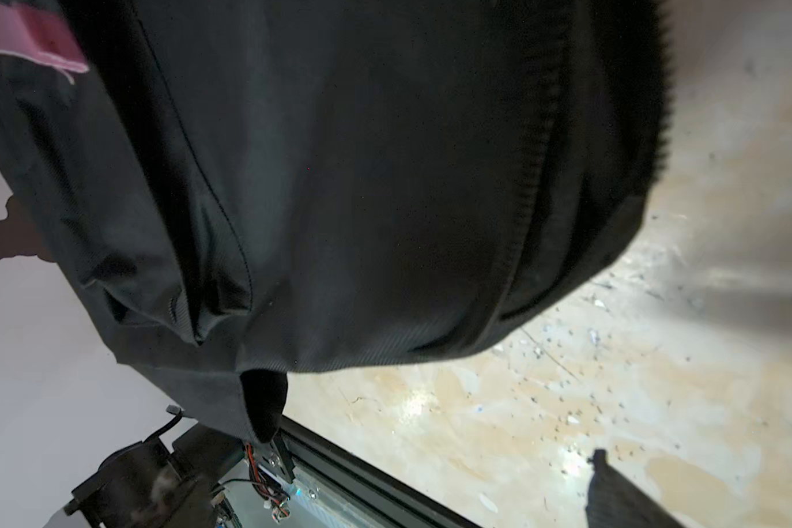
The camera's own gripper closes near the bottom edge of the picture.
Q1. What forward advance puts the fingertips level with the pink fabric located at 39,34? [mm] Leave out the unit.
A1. 111

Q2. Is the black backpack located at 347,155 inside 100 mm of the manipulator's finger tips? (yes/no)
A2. yes

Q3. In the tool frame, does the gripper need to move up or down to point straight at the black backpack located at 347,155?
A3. up

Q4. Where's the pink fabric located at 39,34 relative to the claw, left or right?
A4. left

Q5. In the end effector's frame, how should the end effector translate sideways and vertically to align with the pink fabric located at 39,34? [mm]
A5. left: 146; up: 98

